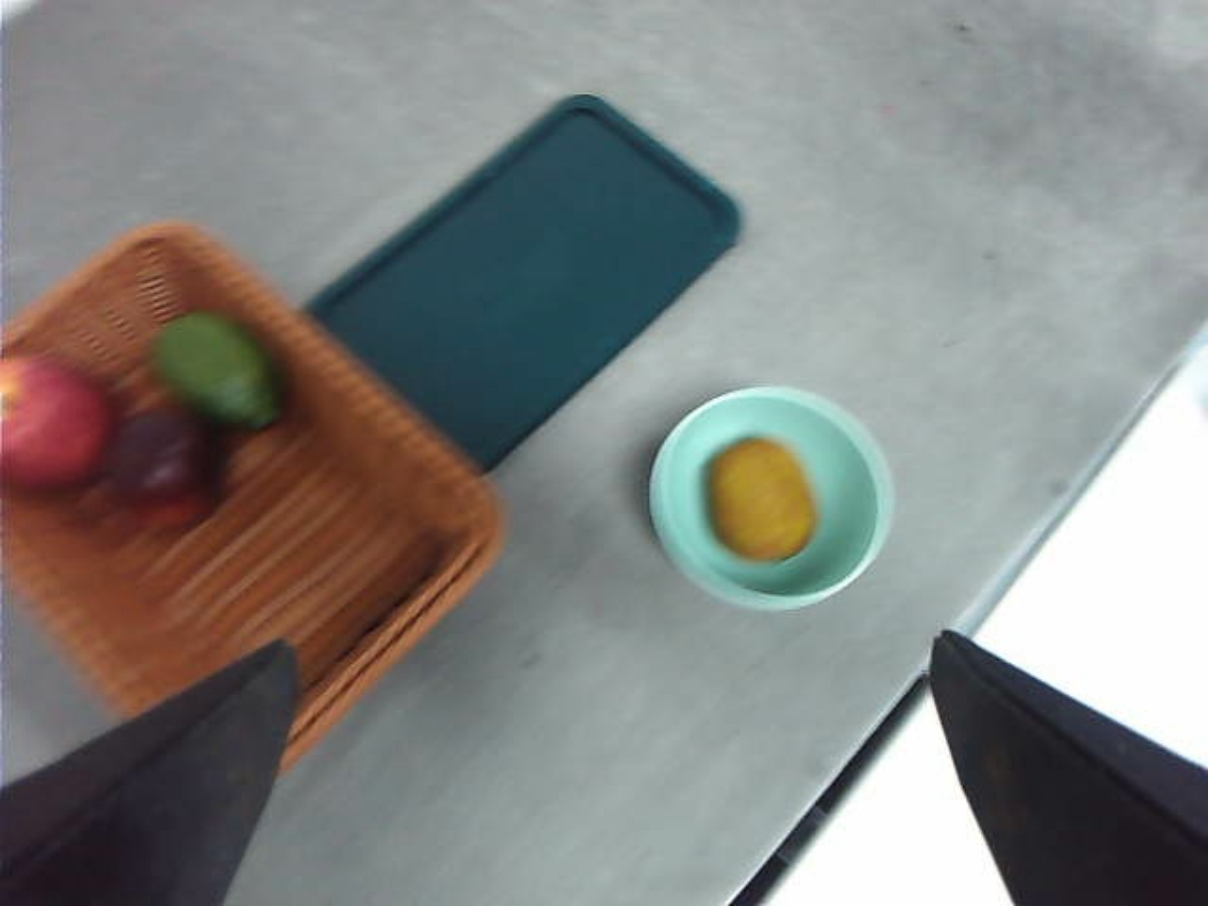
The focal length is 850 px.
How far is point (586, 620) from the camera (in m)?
0.477
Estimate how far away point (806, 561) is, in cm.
46.7
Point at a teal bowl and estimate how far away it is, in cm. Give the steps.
Location: (840, 457)
Opposite edges: (688, 415), (854, 580)
Apparent span = sqrt((854 - 688)^2 + (580 - 415)^2) = 234 px
True span ≈ 12.3 cm
Depth = focal length * true span / apparent span = 850 * 12.3 / 234 = 44.7 cm
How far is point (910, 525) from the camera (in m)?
0.498
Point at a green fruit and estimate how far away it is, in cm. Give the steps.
Location: (208, 357)
Opposite edges: (172, 322), (272, 422)
Apparent span = sqrt((272 - 172)^2 + (422 - 322)^2) = 141 px
True span ≈ 7.6 cm
Depth = focal length * true span / apparent span = 850 * 7.6 / 141 = 45.8 cm
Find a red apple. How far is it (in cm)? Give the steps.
Location: (57, 414)
Opposite edges: (57, 363), (57, 486)
Apparent span = 486 - 363 = 123 px
True span ≈ 6.5 cm
Depth = focal length * true span / apparent span = 850 * 6.5 / 123 = 44.9 cm
